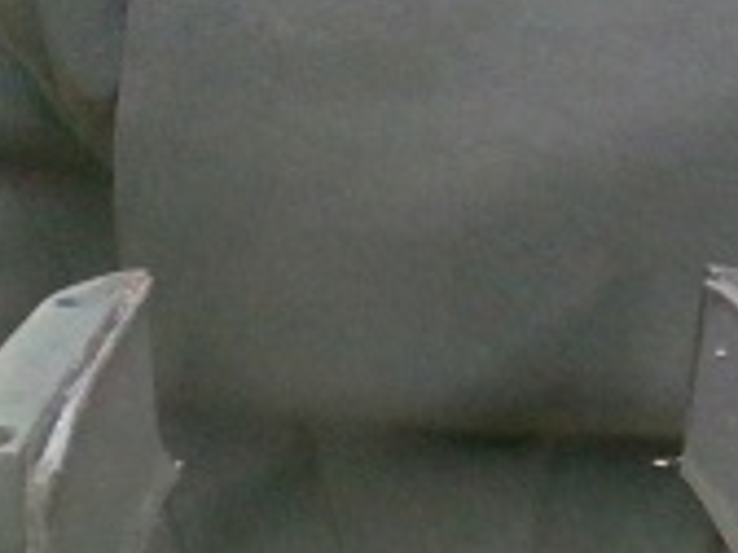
In the real scene, the spot at (177,186) and the spot at (459,322) are separated by 46 millimeters, point to point.
The estimated distance from the spot at (41,283) to the spot at (634,147) is 100 millimeters.
The estimated depth of the spot at (634,147) from the camera is 152 millimeters.
The range from the camera to the spot at (366,24) is 145 millimeters.
Along the camera's viewing axis, the spot at (41,283) is 160 millimeters out.
From where the picture was taken, the spot at (81,81) is about 144 millimeters away.
From the viewpoint of this photo, the spot at (177,186) is 135 millimeters away.
Going straight from the spot at (81,81) to the spot at (283,318) covers 48 millimeters.
